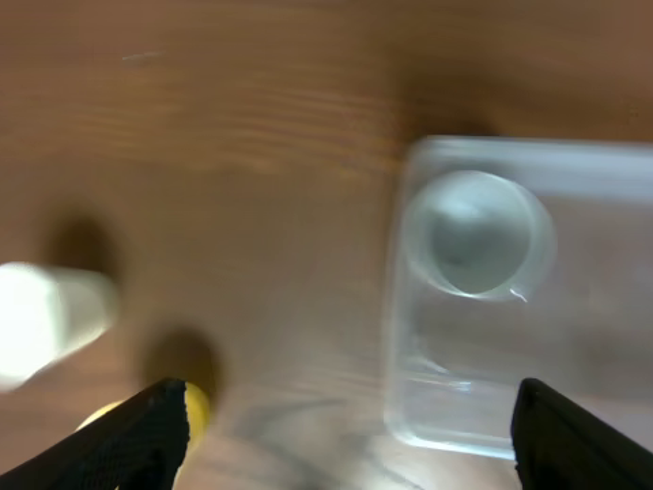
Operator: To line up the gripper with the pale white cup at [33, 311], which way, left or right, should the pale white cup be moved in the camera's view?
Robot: right
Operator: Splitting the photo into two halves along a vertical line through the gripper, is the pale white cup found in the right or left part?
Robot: left
